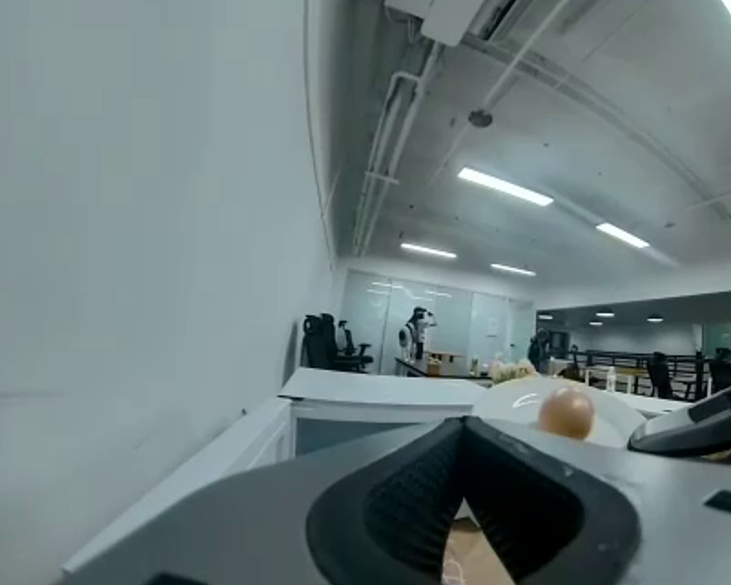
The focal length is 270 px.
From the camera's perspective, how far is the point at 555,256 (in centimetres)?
508.9

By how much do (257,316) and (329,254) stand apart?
2.742 m

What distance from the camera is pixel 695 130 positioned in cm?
117.5

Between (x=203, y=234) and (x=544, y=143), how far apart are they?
3.508 m

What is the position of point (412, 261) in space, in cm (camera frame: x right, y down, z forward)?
(93.9, -63.3, 553.0)

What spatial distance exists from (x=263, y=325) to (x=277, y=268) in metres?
0.325

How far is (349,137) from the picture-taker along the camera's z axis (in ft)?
10.223

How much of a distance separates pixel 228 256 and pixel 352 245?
446.2 centimetres

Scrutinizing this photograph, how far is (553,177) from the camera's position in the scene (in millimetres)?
3083

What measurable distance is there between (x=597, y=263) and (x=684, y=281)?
1.914 metres

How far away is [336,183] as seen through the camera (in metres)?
3.155

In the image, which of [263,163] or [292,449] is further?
[263,163]

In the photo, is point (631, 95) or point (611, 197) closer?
point (631, 95)

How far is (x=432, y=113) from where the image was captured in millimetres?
2791

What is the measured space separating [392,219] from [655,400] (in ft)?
17.178

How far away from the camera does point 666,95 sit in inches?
44.04

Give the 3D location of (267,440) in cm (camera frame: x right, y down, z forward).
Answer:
(-11.8, 16.3, 30.1)

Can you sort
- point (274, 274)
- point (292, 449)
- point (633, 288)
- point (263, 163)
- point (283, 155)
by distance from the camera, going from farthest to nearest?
point (633, 288), point (274, 274), point (283, 155), point (263, 163), point (292, 449)

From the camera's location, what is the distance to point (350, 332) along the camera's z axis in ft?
17.844

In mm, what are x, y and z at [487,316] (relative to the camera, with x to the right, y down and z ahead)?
(2495, 511, 5295)

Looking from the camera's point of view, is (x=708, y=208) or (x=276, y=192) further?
(x=708, y=208)

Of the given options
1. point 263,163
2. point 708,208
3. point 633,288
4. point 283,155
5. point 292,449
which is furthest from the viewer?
point 633,288

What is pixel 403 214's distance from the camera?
18.417 ft
